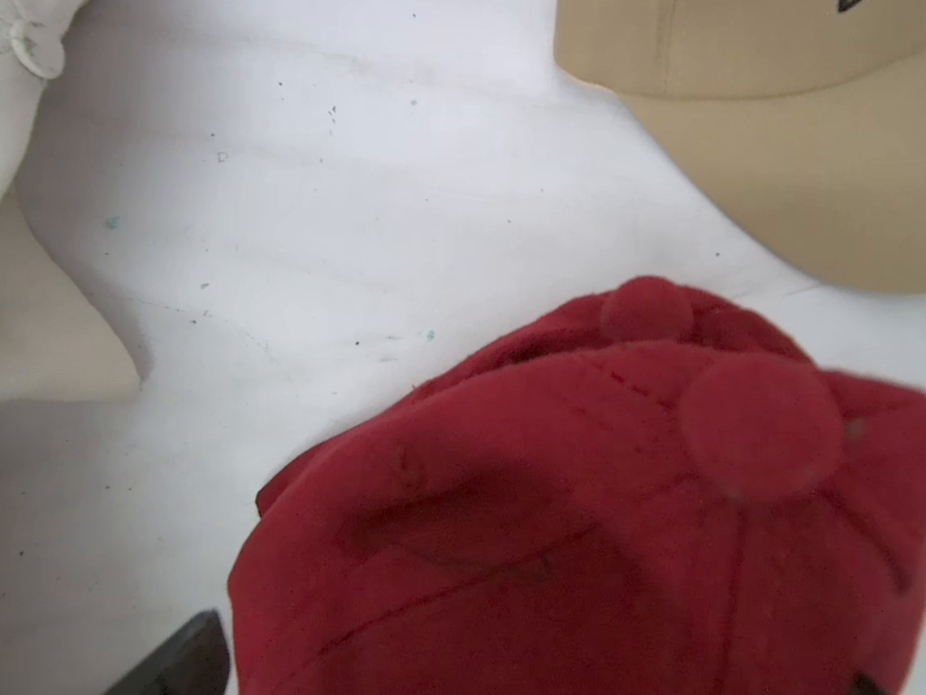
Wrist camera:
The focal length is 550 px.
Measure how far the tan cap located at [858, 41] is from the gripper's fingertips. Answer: approx. 20.2 centimetres
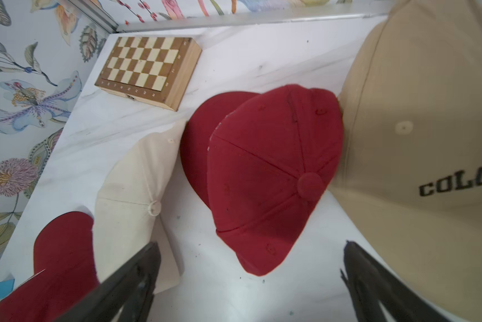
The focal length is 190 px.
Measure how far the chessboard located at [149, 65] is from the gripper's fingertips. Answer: approx. 36.2 centimetres
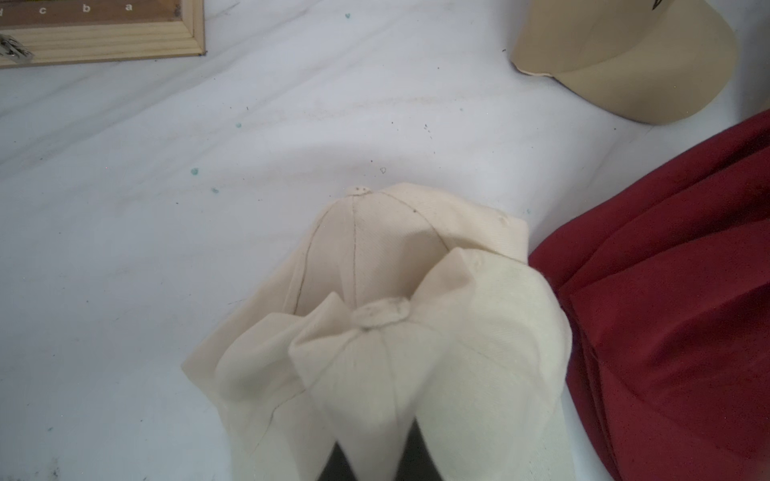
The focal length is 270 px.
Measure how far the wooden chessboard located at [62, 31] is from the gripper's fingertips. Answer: approx. 28.1 centimetres
